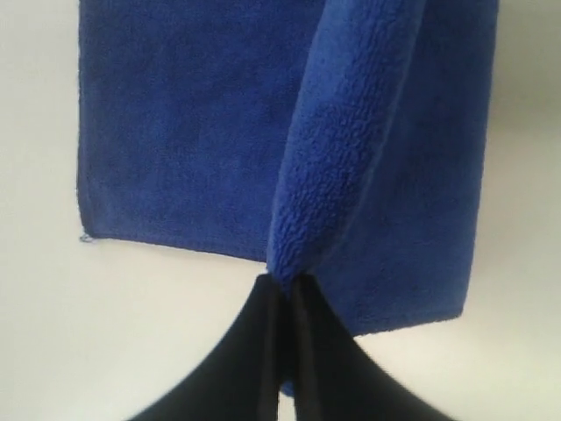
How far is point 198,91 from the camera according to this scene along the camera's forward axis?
0.793 ft

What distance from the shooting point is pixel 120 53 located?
10.01 inches

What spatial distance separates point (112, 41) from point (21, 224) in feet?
0.504

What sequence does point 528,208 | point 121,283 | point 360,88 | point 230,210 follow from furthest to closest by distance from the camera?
point 121,283 > point 230,210 > point 528,208 > point 360,88

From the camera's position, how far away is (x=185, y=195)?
24.6 cm

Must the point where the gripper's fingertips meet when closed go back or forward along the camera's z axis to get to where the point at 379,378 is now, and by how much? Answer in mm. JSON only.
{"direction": "back", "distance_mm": 49}

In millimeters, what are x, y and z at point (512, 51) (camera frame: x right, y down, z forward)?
(104, -63, 195)

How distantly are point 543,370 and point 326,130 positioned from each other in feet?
0.567

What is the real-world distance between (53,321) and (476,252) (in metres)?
0.281

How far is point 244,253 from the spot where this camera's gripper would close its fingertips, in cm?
12.0

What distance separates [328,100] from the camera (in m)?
0.114

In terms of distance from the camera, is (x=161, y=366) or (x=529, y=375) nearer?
(x=529, y=375)

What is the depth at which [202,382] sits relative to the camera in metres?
0.069

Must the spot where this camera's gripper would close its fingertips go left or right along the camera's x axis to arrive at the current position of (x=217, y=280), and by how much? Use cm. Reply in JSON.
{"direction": "left", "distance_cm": 3.8}

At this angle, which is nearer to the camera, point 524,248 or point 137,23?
point 524,248

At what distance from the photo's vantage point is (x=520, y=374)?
0.674 ft

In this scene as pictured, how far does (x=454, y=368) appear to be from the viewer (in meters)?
0.216

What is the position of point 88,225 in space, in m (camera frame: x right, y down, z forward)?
(-0.125, 0.023, 0.285)

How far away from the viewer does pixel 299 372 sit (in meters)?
0.081

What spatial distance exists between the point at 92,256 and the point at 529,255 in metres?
0.258

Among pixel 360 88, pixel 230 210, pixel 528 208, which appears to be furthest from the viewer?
pixel 230 210

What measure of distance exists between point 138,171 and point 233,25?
100 mm

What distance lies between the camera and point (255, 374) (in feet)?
0.235

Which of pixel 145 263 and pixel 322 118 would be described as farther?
pixel 145 263

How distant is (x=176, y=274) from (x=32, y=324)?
0.431 feet

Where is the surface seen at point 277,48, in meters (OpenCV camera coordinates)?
(-0.001, -0.074, 0.226)

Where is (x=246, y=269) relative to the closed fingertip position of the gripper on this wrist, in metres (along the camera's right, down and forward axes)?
(-0.020, 0.014, 0.133)
